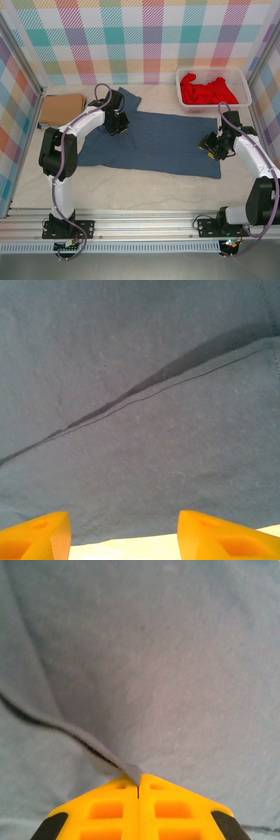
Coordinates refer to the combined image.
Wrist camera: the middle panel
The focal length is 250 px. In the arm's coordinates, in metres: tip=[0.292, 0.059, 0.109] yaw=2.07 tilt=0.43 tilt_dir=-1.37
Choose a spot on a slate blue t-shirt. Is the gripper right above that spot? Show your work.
Slate blue t-shirt: at (110, 355)
Spot straight below the gripper: (177, 437)
Error right in the picture: about -0.052 m
Error up in the picture: about 0.057 m
Picture right, in the arm's axes = (cos(yaw), sin(yaw)) = (cos(2.07), sin(2.07)) = (-0.479, 0.878)
Picture up, in the arm's axes = (-sin(yaw), cos(yaw)) = (-0.878, -0.479)
Move = error right * picture right + error up * picture up = -0.052 * (-0.479, 0.878) + 0.057 * (-0.878, -0.479) = (-0.025, -0.073) m
Target = tip + move = (0.292, 0.059) + (-0.025, -0.073) = (0.267, -0.014) m
Length of the move = sqrt((-0.025)^2 + (-0.073)^2) = 0.077 m
Lined up (within 0.02 m)? 0.077 >= 0.02, so no
